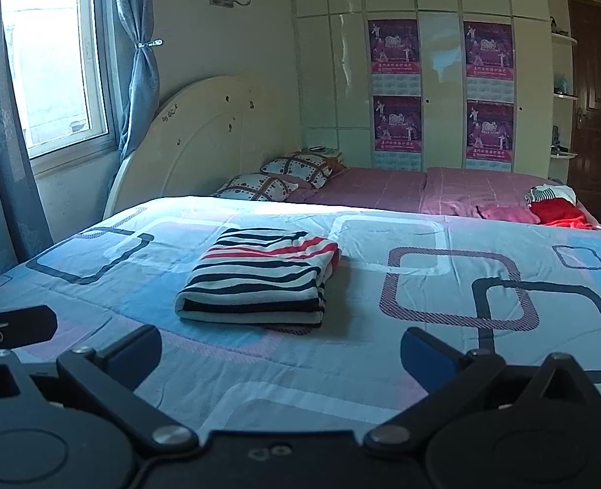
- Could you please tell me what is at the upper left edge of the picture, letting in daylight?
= A window with a white frame.
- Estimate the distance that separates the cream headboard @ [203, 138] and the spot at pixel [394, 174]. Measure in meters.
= 1.28
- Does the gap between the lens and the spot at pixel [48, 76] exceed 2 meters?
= no
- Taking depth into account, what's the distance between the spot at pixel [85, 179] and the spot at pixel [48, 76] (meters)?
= 0.45
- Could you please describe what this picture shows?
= A black gripper is in front of a patterned bed cover with a folded striped cloth on it, in a bedroom with a window, a curved headboard and pale cabinets.
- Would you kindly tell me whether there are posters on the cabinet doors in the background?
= Yes, there are purple and pink posters on the cabinet doors.
